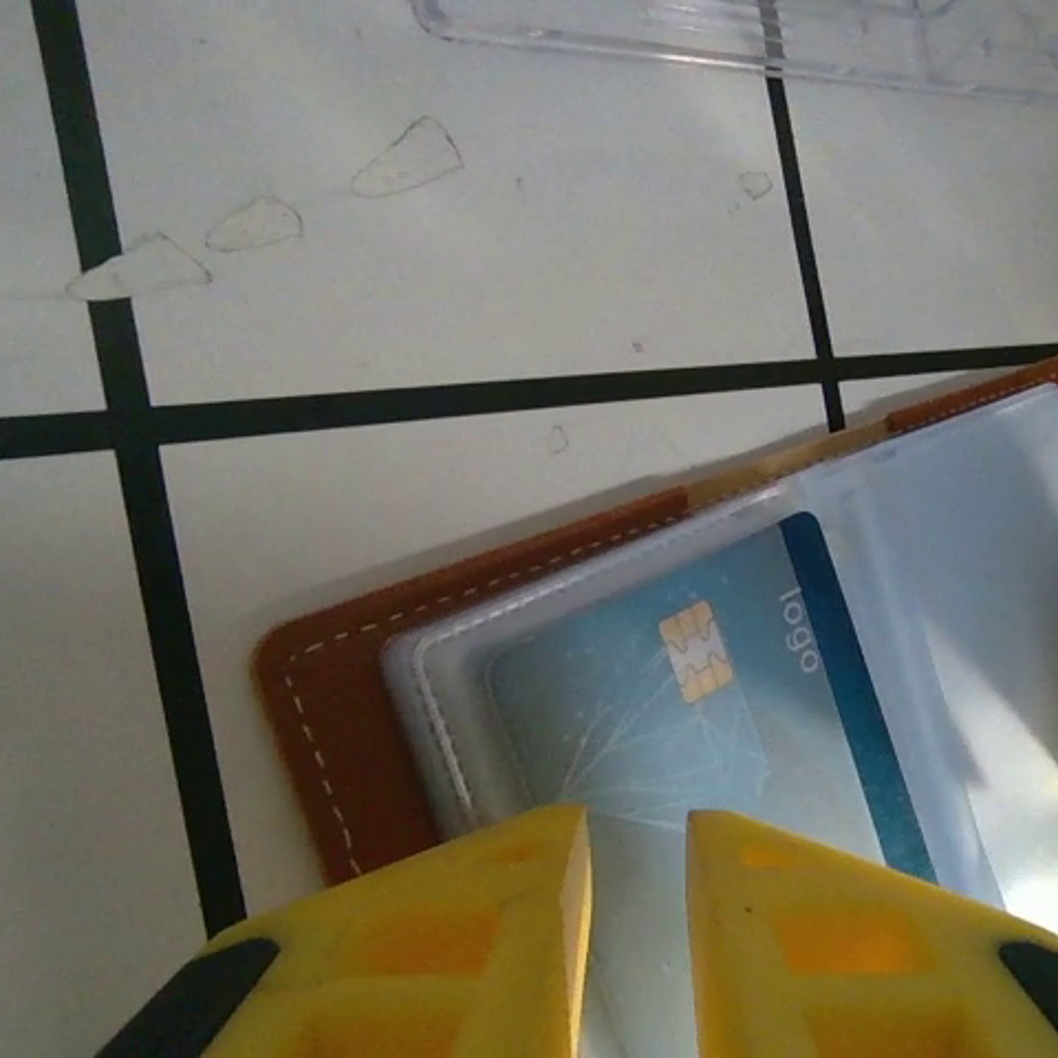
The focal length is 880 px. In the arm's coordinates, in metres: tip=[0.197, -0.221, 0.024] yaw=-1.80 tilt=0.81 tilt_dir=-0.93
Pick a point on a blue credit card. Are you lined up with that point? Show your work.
Blue credit card: pixel (651, 706)
Spot straight below the gripper: (602, 841)
Gap right in the image: about 0.007 m
Gap up in the image: about 0.015 m
Image right, in the arm's axes = (cos(yaw), sin(yaw)) = (cos(-1.80), sin(-1.80)) = (-0.227, -0.974)
Image up, in the arm's axes = (-sin(yaw), cos(yaw)) = (0.974, -0.227)
Move = gap right * image right + gap up * image up = 0.007 * (-0.227, -0.974) + 0.015 * (0.974, -0.227) = (0.013, -0.010) m
Target = tip + move = (0.197, -0.221) + (0.013, -0.010) = (0.210, -0.231) m
Length of the move = sqrt(0.013^2 + (-0.010)^2) = 0.016 m
Lined up (within 0.02 m)? 0.016 < 0.02, so yes
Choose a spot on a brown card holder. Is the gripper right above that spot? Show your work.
Brown card holder: pixel (318, 677)
Spot straight below the gripper: (602, 841)
Gap right in the image: about -0.030 m
Gap up in the image: about 0.019 m
Image right, in the arm's axes = (cos(yaw), sin(yaw)) = (cos(-1.80), sin(-1.80)) = (-0.227, -0.974)
Image up, in the arm's axes = (-sin(yaw), cos(yaw)) = (0.974, -0.227)
Move = gap right * image right + gap up * image up = -0.030 * (-0.227, -0.974) + 0.019 * (0.974, -0.227) = (0.025, 0.025) m
Target = tip + move = (0.197, -0.221) + (0.025, 0.025) = (0.222, -0.196) m
Length of the move = sqrt(0.025^2 + 0.025^2) = 0.035 m
Lined up (within 0.02 m)? 0.035 >= 0.02, so no
